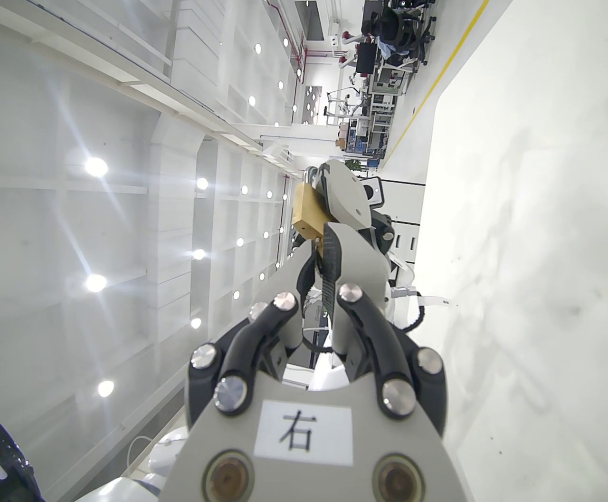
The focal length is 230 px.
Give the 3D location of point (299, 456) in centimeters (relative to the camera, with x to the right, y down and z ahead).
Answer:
(-0.2, 5.7, 5.6)

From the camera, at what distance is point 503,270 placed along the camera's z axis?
26.4 cm

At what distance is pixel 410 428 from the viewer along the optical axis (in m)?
0.062

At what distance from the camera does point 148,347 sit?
157.63 inches

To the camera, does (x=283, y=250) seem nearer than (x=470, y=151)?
No

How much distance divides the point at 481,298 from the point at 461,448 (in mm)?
204

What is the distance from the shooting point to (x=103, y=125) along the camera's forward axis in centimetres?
294.9

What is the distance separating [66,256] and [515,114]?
3.849 meters

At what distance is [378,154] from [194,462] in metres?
6.838

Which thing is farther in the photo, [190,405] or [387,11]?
[387,11]

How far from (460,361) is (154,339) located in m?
5.096

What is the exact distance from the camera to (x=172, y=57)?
3.555 m

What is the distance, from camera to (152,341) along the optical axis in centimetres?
404.9

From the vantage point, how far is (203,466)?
0.177ft

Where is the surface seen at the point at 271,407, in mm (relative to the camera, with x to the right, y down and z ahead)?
(-10, 51, 66)

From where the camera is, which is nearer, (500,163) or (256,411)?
(256,411)

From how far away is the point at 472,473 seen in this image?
0.243 m
